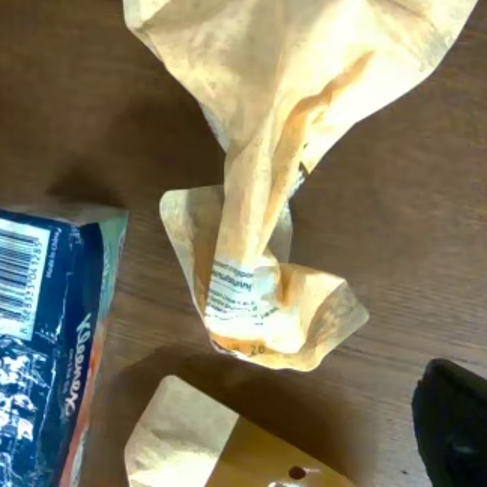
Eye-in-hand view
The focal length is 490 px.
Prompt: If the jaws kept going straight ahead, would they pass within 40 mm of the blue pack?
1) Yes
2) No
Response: 2)

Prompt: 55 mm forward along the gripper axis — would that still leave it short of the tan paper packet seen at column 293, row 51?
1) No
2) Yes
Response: 2)

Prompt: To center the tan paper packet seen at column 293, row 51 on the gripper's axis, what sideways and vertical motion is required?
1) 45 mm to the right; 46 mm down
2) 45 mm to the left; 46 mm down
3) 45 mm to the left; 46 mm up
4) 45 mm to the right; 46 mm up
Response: 4)

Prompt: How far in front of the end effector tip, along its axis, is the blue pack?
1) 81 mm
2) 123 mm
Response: 1)

